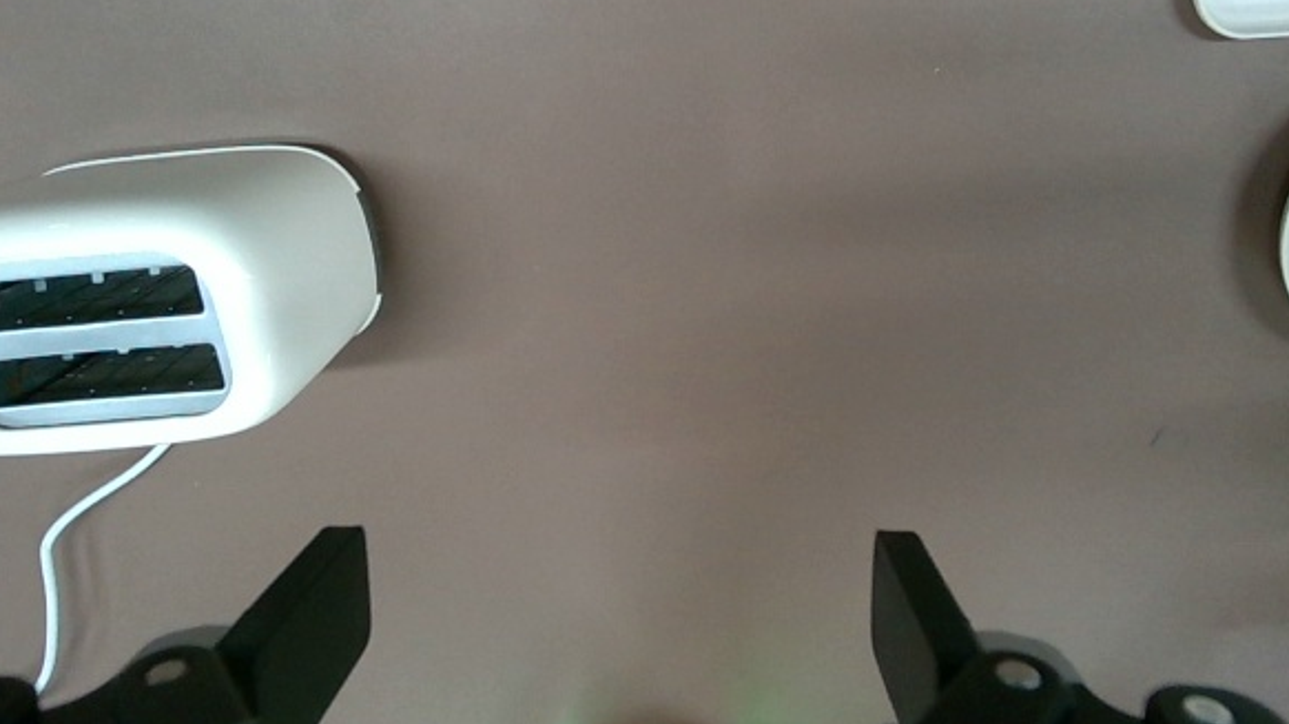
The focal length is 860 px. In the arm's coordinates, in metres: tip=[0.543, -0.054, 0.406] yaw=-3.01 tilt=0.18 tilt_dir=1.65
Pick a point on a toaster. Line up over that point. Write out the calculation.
Toaster: at (158, 297)
Going straight down, the gripper lands at: (663, 187)
Error right in the image ≈ -0.266 m
Error up in the image ≈ -0.031 m
Image right, in the arm's axes = (cos(yaw), sin(yaw)) = (cos(-3.01), sin(-3.01)) = (-0.991, -0.131)
Image up, in the arm's axes = (-sin(yaw), cos(yaw)) = (0.131, -0.991)
Move = error right * image right + error up * image up = -0.266 * (-0.991, -0.131) + (-0.031) * (0.131, -0.991) = (0.260, 0.066) m
New position = tip + move = (0.543, -0.054) + (0.260, 0.066) = (0.803, 0.012) m
Distance to move = sqrt(0.260^2 + 0.066^2) = 0.268 m
Lined up before the move (within 0.02 m)? 0.268 >= 0.02, so no
